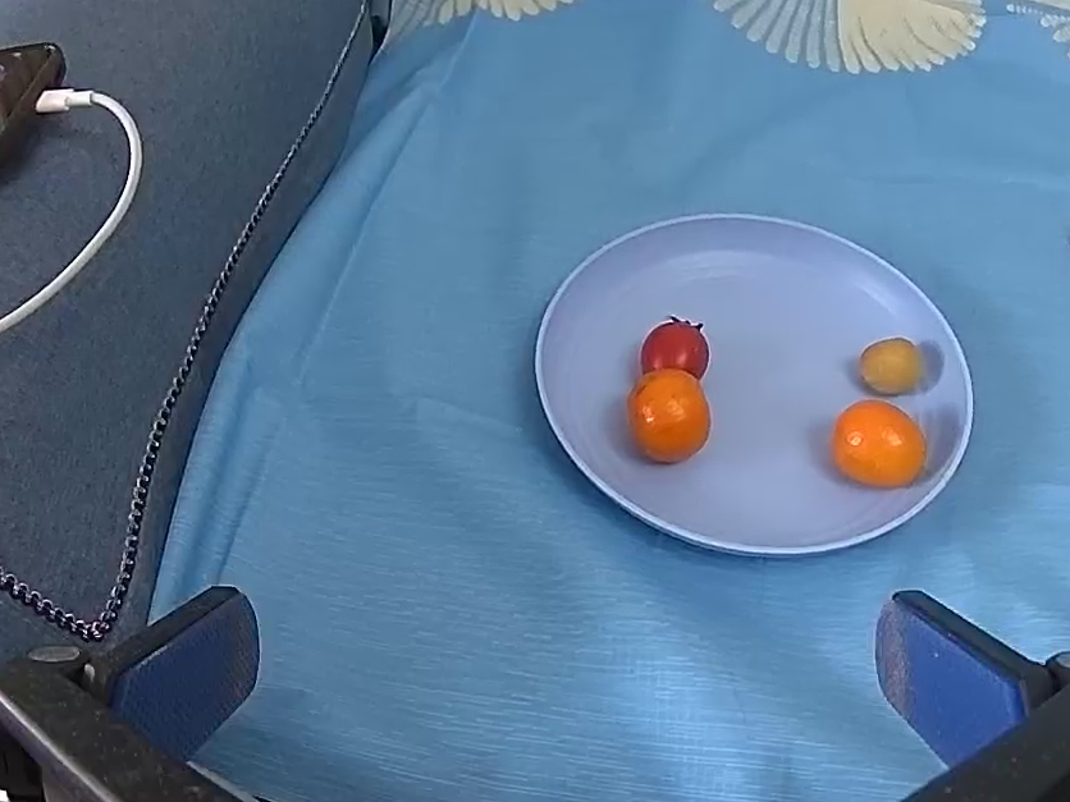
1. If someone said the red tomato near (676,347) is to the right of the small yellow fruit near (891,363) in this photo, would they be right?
no
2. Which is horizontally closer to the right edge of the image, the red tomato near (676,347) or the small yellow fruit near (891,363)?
the small yellow fruit
